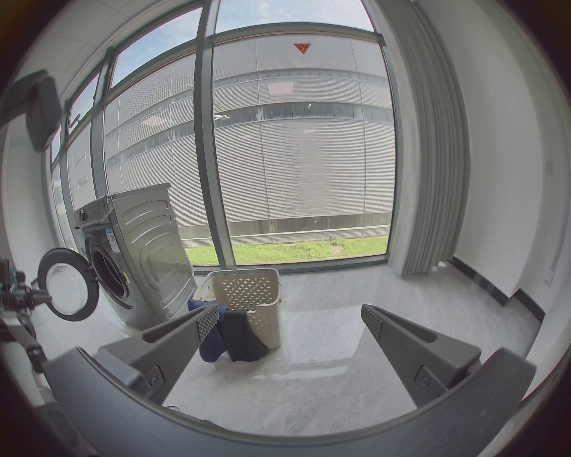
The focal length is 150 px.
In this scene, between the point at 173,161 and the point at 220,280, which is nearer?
the point at 220,280

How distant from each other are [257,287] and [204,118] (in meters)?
1.13

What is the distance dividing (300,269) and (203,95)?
1.52 meters

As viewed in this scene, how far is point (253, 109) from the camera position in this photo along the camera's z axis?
3.028 ft

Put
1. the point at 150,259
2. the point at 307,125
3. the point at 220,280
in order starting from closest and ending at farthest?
the point at 150,259, the point at 220,280, the point at 307,125

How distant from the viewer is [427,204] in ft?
2.67

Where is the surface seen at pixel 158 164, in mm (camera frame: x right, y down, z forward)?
(-1086, -541, 1038)

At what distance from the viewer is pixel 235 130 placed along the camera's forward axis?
0.98m

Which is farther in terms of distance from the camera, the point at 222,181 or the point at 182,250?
the point at 222,181

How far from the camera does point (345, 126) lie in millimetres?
959

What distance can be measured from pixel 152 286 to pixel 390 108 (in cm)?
193.5

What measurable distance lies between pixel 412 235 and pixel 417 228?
6.9 cm

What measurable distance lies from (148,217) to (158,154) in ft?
2.72

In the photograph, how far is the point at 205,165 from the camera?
0.92 meters

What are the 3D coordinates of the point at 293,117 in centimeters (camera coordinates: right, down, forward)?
(5.9, -77.8, 94.5)

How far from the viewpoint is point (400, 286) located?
0.93m

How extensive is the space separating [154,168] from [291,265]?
1.49 meters

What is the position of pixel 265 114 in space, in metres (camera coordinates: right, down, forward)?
(-0.138, -0.802, 0.937)

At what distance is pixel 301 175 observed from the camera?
108.7 centimetres

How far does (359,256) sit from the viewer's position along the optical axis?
1316 millimetres

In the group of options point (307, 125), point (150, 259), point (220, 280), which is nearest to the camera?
point (150, 259)

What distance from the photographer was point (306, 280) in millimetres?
1169

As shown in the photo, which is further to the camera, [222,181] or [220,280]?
[222,181]
